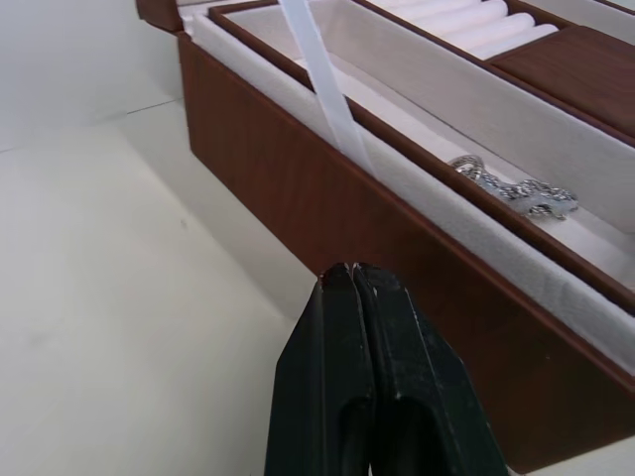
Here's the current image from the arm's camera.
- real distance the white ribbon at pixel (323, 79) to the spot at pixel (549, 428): 0.099 m
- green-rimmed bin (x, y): No green-rimmed bin visible
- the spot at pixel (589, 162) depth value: 0.121 m
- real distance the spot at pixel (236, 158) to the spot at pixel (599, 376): 0.123 m
